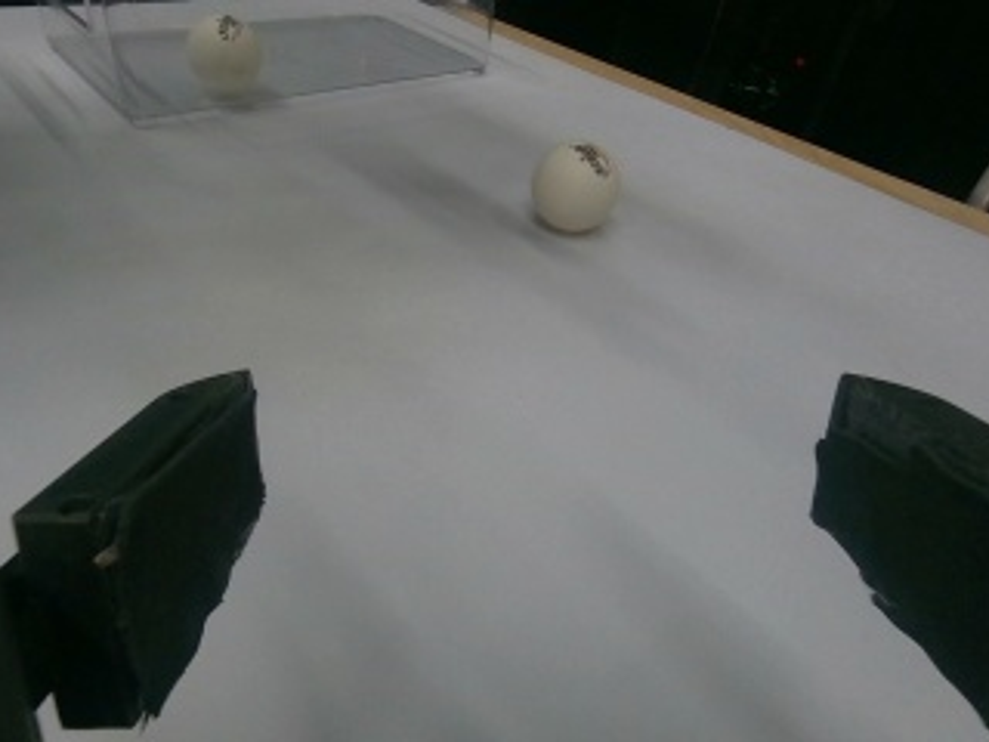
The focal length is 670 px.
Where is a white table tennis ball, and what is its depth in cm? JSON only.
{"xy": [227, 54], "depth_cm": 36.4}
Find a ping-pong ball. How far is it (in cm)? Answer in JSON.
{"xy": [576, 177], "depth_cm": 28.6}
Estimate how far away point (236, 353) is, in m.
0.223
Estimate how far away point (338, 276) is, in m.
0.265
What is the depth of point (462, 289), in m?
0.267
